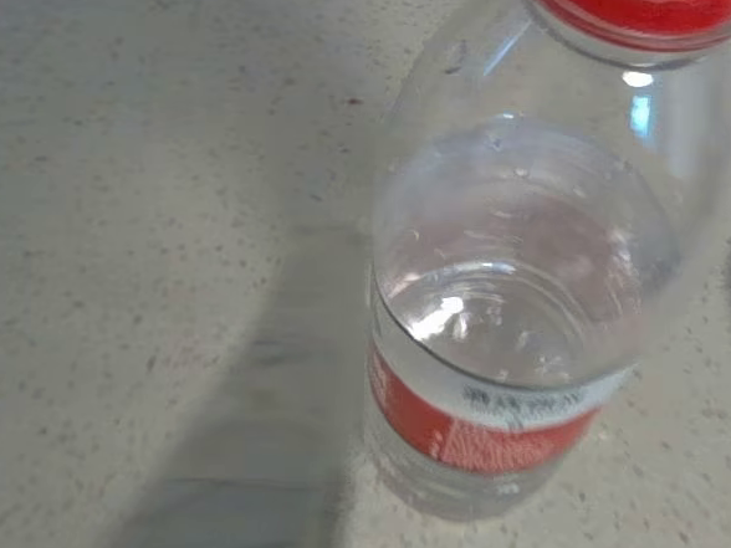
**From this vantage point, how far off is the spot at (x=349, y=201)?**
11.2 in.

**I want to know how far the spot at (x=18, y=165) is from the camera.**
11.2 in.

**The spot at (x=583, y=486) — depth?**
9.5 in.

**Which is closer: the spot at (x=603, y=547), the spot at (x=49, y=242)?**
The spot at (x=603, y=547).

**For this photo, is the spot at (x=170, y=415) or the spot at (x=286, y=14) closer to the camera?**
The spot at (x=170, y=415).

